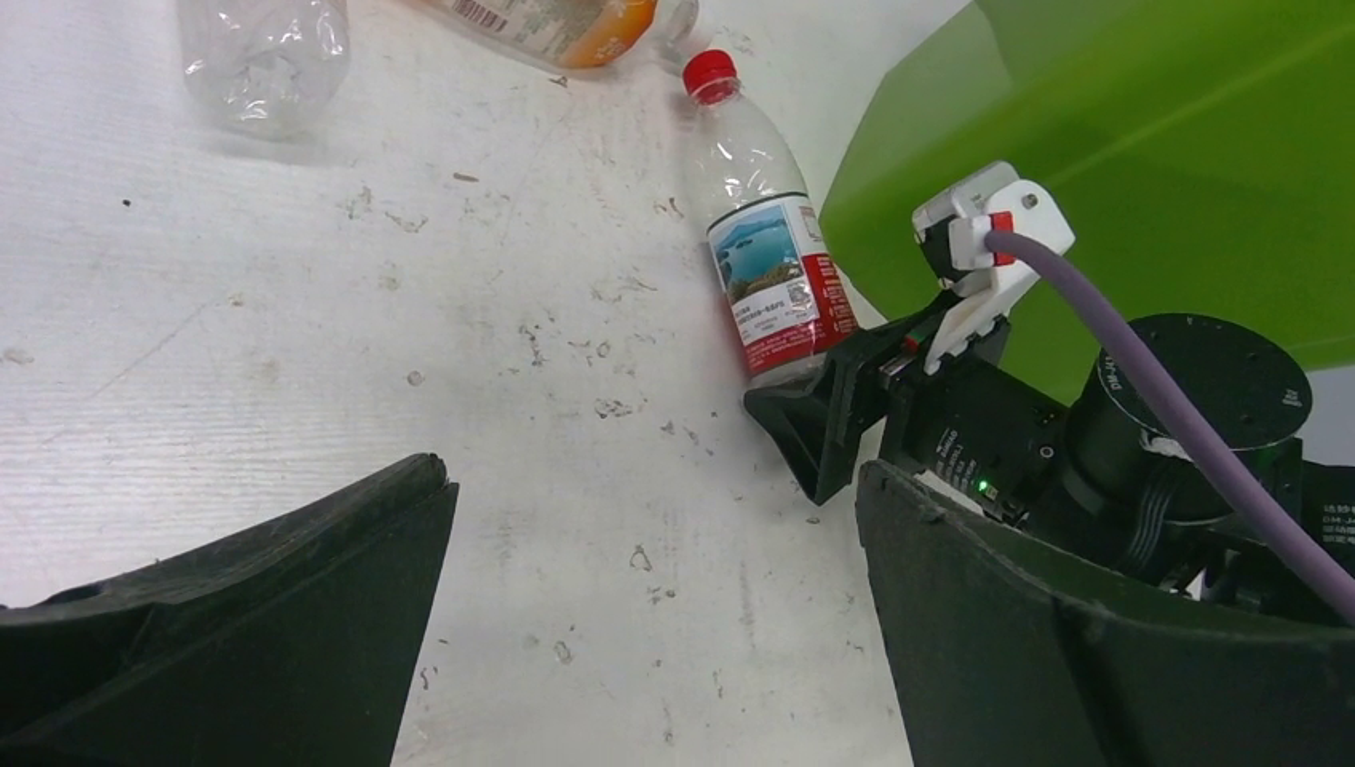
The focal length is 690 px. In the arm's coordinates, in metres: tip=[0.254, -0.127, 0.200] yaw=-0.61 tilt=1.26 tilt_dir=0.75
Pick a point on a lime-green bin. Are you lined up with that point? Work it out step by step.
Lime-green bin: at (1159, 104)
Spot straight below the gripper: (431, 540)
Gap right in the picture ≈ 0.246 m
Gap up in the picture ≈ 0.191 m
Picture right, in the arm's axes = (cos(yaw), sin(yaw)) = (cos(-0.61), sin(-0.61)) = (0.820, -0.573)
Picture up, in the arm's axes = (-sin(yaw), cos(yaw)) = (0.573, 0.820)
Move = gap right * picture right + gap up * picture up = 0.246 * (0.820, -0.573) + 0.191 * (0.573, 0.820) = (0.311, 0.016) m
Goal = tip + move = (0.254, -0.127) + (0.311, 0.016) = (0.565, -0.111) m
Distance to move = sqrt(0.311^2 + 0.016^2) = 0.311 m
Lined up (within 0.02 m)? 0.311 >= 0.02, so no
